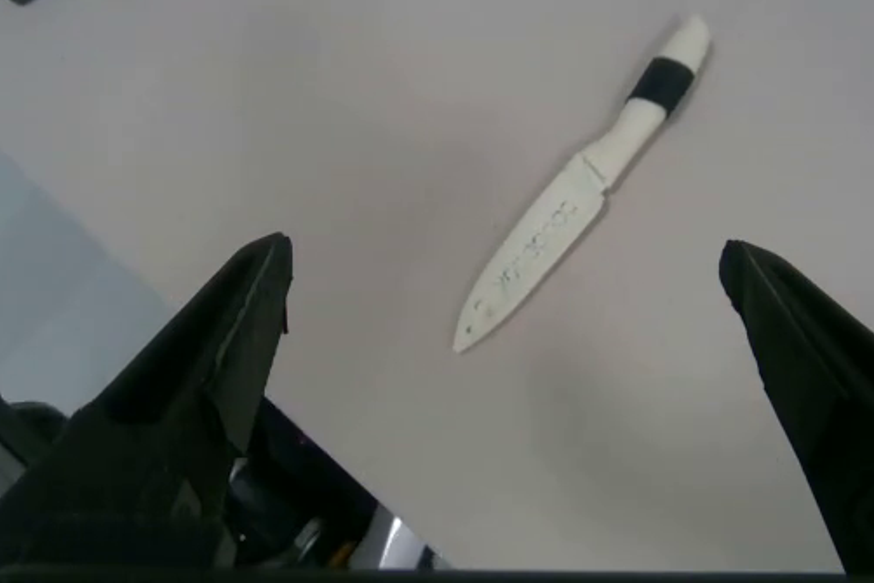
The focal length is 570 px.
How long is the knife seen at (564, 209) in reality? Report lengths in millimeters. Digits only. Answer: 225
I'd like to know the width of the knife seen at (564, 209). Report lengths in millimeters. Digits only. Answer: 29
